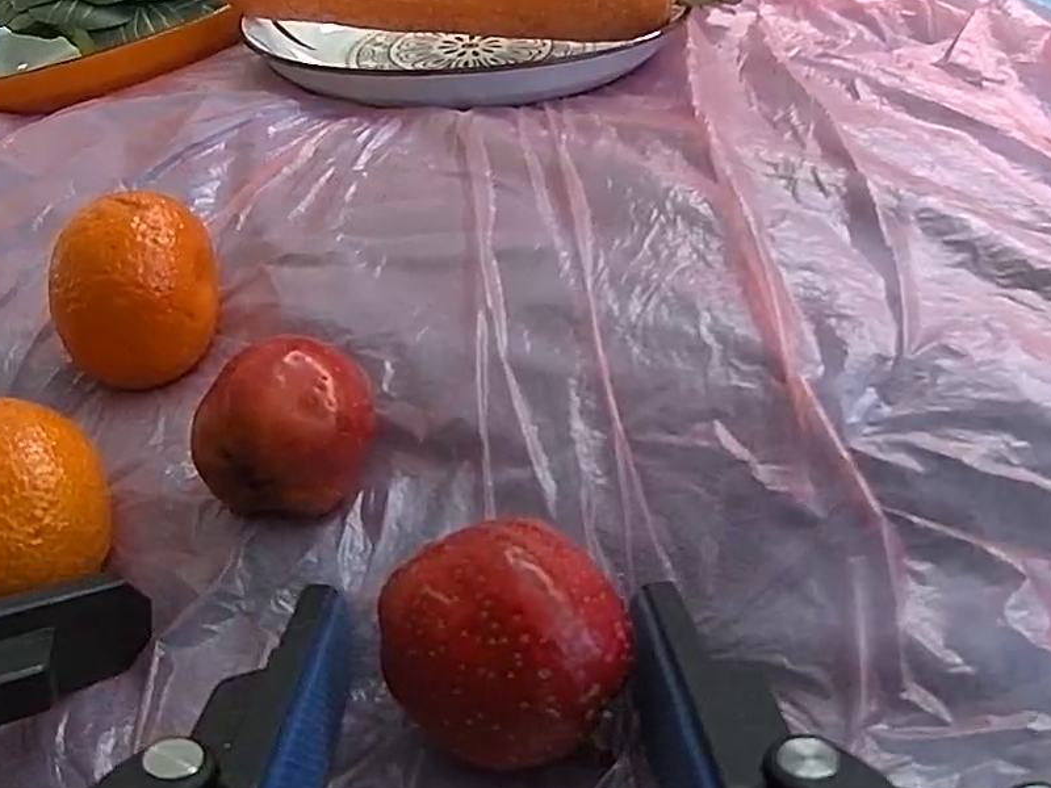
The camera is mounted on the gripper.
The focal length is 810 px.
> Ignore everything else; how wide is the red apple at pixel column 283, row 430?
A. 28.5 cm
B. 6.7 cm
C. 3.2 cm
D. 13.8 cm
C.
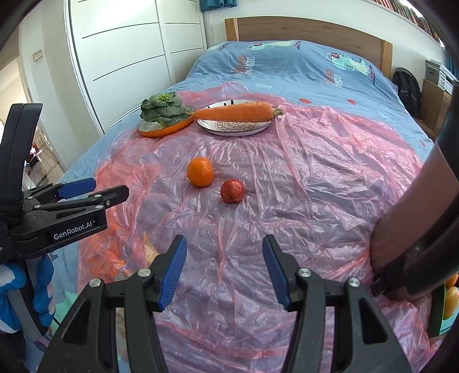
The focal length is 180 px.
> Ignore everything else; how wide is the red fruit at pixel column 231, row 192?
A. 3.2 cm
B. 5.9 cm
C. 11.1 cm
A.
